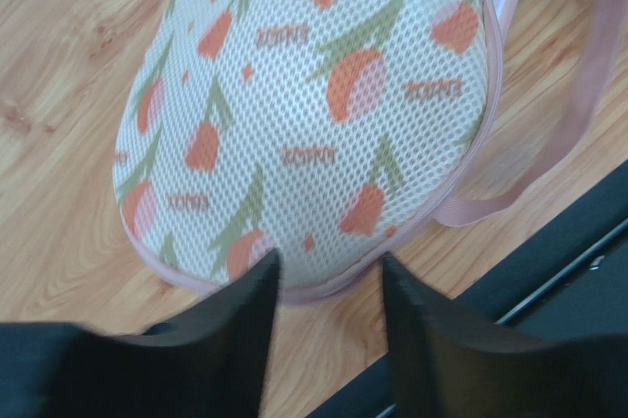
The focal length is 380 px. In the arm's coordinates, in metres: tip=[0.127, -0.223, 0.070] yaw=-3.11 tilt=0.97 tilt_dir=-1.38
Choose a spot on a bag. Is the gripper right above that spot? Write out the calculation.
Bag: at (310, 114)
Spot straight below the gripper: (330, 260)
Error right in the image ≈ -0.003 m
Error up in the image ≈ 0.053 m
Image right, in the arm's axes = (cos(yaw), sin(yaw)) = (cos(-3.11), sin(-3.11)) = (-1.000, -0.032)
Image up, in the arm's axes = (-sin(yaw), cos(yaw)) = (0.032, -1.000)
Move = error right * image right + error up * image up = -0.003 * (-1.000, -0.032) + 0.053 * (0.032, -1.000) = (0.005, -0.053) m
Goal = tip + move = (0.127, -0.223) + (0.005, -0.053) = (0.132, -0.276) m
Distance to move = sqrt(0.005^2 + (-0.053)^2) = 0.053 m
Lined up (within 0.02 m)? 0.053 >= 0.02, so no
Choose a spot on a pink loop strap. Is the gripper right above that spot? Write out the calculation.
Pink loop strap: at (459, 212)
Spot straight below the gripper: (330, 260)
Error right in the image ≈ 0.054 m
Error up in the image ≈ 0.022 m
Image right, in the arm's axes = (cos(yaw), sin(yaw)) = (cos(-3.11), sin(-3.11)) = (-1.000, -0.032)
Image up, in the arm's axes = (-sin(yaw), cos(yaw)) = (0.032, -1.000)
Move = error right * image right + error up * image up = 0.054 * (-1.000, -0.032) + 0.022 * (0.032, -1.000) = (-0.053, -0.024) m
Goal = tip + move = (0.127, -0.223) + (-0.053, -0.024) = (0.074, -0.247) m
Distance to move = sqrt((-0.053)^2 + (-0.024)^2) = 0.058 m
Lined up (within 0.02 m)? 0.058 >= 0.02, so no
